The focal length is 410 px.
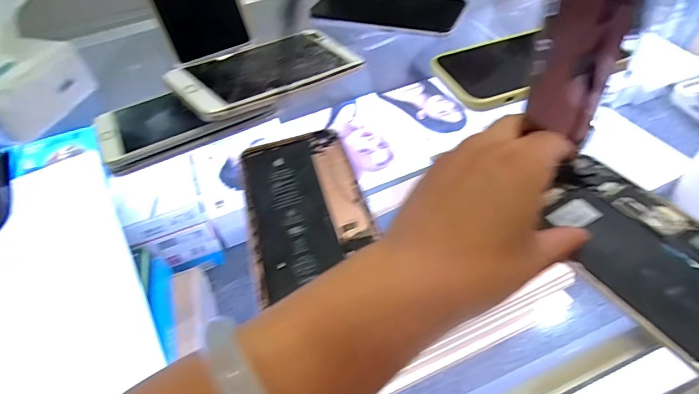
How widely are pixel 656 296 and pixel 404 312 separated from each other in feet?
0.460

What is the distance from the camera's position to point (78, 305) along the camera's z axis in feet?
1.919

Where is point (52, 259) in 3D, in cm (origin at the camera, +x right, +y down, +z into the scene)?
(-40.9, 8.5, 57.1)

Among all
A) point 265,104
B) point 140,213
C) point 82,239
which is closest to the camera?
point 265,104

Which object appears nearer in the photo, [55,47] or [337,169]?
[337,169]

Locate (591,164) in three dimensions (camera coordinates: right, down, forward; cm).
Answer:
(15.4, -2.1, 26.3)

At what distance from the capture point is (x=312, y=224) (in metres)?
0.245

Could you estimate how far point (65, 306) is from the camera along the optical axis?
0.567 m

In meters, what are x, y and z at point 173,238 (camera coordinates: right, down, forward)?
(-0.216, 0.051, 0.507)

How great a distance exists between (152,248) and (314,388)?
416 millimetres

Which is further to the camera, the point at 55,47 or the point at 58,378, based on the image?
the point at 58,378

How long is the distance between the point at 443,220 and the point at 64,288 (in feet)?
1.982

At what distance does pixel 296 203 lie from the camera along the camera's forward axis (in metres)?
0.256

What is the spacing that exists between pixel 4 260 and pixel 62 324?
0.109 m

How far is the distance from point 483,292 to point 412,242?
35mm

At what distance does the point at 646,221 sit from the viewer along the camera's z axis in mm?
232

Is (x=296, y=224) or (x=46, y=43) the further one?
(x=46, y=43)

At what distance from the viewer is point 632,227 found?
23.1 cm

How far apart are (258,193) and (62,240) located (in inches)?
19.08

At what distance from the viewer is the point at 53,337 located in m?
0.538

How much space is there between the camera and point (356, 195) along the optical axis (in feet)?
0.889

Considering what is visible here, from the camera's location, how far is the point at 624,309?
0.661 feet

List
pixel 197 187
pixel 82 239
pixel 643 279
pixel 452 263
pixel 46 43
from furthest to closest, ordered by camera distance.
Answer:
pixel 82 239
pixel 197 187
pixel 46 43
pixel 643 279
pixel 452 263
